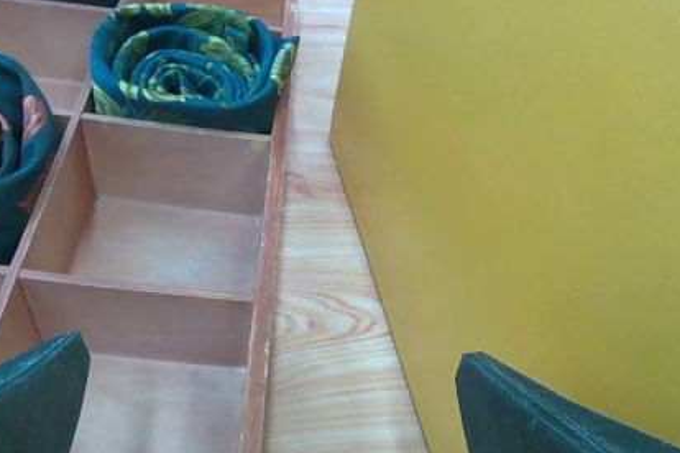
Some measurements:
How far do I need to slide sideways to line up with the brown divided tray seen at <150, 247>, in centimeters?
Roughly 5.7 cm to the left.
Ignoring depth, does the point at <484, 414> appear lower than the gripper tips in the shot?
Yes.
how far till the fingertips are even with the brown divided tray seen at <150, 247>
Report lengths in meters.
Roughly 0.113 m.
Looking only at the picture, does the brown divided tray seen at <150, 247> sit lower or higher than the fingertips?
The brown divided tray seen at <150, 247> is higher in the picture.
